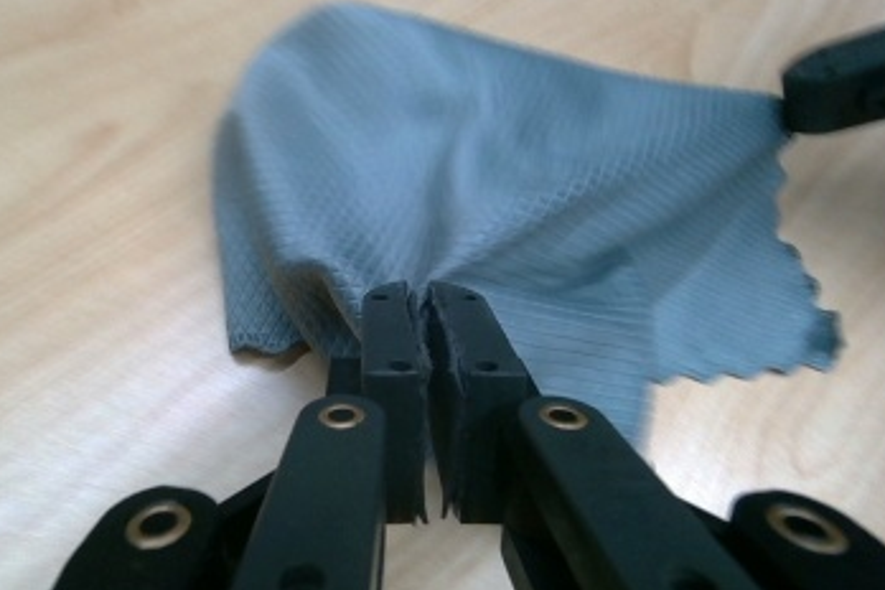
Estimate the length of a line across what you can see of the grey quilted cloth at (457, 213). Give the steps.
Real size ≈ 20.2 cm
Edges: (218, 160), (814, 292)
Apparent size = sqrt((814 - 218)^2 + (292 - 160)^2) = 610 px
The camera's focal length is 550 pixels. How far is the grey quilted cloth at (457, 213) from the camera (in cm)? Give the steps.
Distance from the camera = focal length * real size / apparent size = 550 * 20.2 / 610 = 18.2 cm
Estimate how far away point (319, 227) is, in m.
0.153
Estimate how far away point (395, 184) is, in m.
0.166
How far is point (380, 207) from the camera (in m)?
0.161
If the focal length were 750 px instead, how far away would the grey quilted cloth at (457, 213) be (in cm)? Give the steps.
Distance from the camera = focal length * real size / apparent size = 750 * 20.2 / 610 = 24.8 cm
